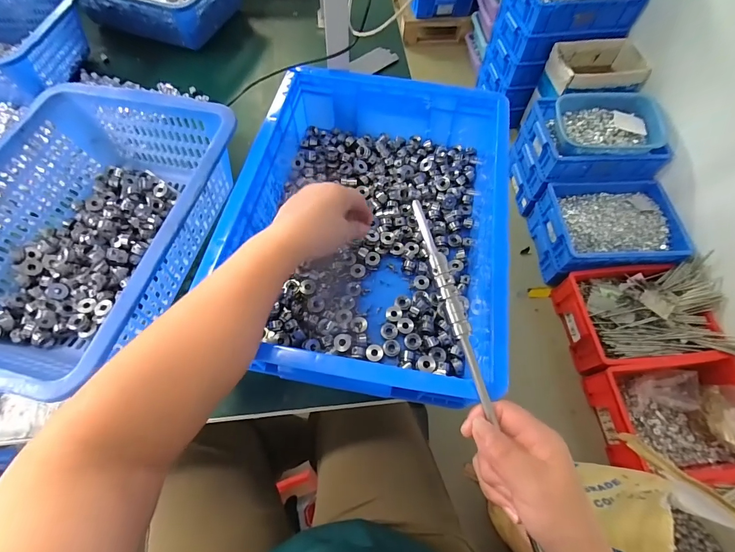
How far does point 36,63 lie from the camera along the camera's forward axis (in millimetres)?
546

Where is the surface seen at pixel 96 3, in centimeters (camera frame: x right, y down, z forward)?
(-49.3, -49.6, 65.9)

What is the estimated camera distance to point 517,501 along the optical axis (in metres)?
0.272

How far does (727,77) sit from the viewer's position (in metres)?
1.213

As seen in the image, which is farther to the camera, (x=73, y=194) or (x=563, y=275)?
(x=563, y=275)

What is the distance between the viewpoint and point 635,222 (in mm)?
1318

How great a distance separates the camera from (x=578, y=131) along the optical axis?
1362 millimetres

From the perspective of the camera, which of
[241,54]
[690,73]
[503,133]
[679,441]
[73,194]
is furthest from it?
[690,73]

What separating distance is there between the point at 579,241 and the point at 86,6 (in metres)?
1.433

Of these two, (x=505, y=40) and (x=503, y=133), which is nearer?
(x=503, y=133)

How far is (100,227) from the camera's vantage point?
18.20 inches

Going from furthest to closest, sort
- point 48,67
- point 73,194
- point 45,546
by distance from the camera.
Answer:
point 48,67 > point 73,194 > point 45,546

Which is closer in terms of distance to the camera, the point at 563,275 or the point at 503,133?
the point at 503,133

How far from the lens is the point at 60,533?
20.8cm

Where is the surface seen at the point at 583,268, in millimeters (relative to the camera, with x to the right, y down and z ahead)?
(735, -26, 1232)

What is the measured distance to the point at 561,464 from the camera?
0.874 ft

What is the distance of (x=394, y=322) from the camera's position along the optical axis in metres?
0.436

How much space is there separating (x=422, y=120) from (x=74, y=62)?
61.1 centimetres

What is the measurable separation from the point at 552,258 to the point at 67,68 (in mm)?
1400

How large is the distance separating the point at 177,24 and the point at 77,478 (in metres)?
0.720

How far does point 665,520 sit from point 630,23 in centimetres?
172.7

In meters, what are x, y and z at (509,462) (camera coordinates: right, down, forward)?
(0.107, 0.141, 0.273)

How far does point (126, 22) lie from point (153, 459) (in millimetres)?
800
